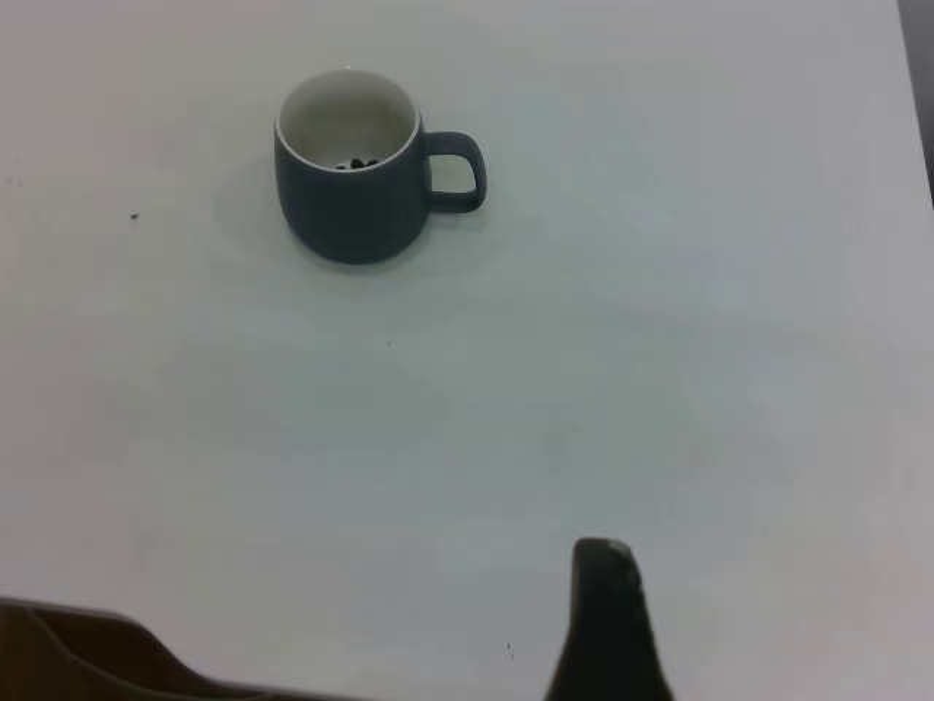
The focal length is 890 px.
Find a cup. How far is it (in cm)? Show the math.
Pixel: (355, 146)
Endpoints: (321, 75), (413, 239)
Size in the image = sqrt((413 - 321)^2 + (239 - 75)^2) = 188 px
Actual size: about 11.3 cm
Depth = focal length * actual size / size in the image = 890 * 11.3 / 188 = 53.5 cm
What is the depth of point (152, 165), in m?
0.592
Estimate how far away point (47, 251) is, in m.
0.559
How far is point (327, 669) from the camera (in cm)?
44.2
